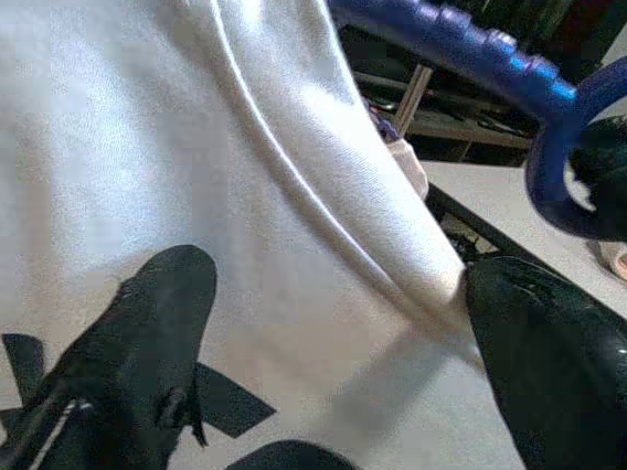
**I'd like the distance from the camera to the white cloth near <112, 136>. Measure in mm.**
103 mm from the camera.

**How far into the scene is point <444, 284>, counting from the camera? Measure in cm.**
Estimated at 9.9 cm.

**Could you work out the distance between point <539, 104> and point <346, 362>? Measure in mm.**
Straight line: 74 mm.

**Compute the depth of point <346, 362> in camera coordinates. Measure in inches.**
4.5 in from the camera.

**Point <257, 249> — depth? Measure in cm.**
10.9 cm.

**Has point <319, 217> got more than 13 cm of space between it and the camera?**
No

